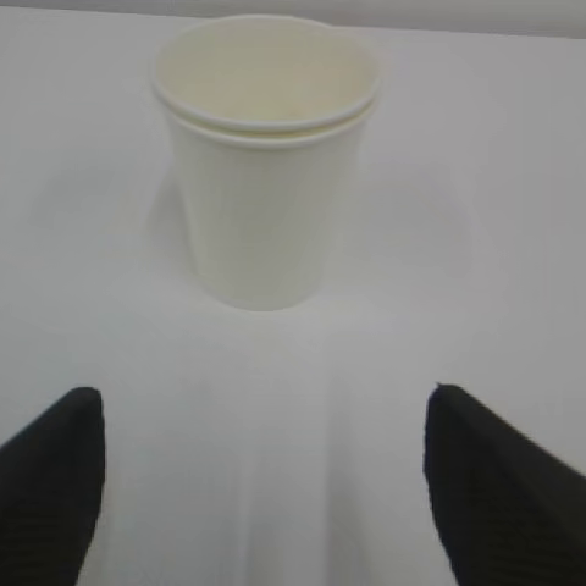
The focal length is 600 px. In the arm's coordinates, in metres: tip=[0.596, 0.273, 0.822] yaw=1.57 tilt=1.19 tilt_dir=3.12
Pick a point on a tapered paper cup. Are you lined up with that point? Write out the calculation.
Tapered paper cup: at (266, 160)
Going straight down, the gripper lands at: (249, 555)
Offset right in the picture: about 0.000 m
Offset up in the picture: about 0.082 m
Picture right, in the arm's axes = (cos(yaw), sin(yaw)) = (cos(1.57), sin(1.57)) = (0.001, 1.000)
Picture up, in the arm's axes = (-sin(yaw), cos(yaw)) = (-1.000, 0.001)
Move = offset right * picture right + offset up * picture up = 0.000 * (0.001, 1.000) + 0.082 * (-1.000, 0.001) = (-0.082, 0.000) m
Target = tip + move = (0.596, 0.273) + (-0.082, 0.000) = (0.514, 0.273) m
Distance to move = sqrt((-0.082)^2 + 0.000^2) = 0.082 m
Lined up (within 0.02 m)? 0.082 >= 0.02, so no
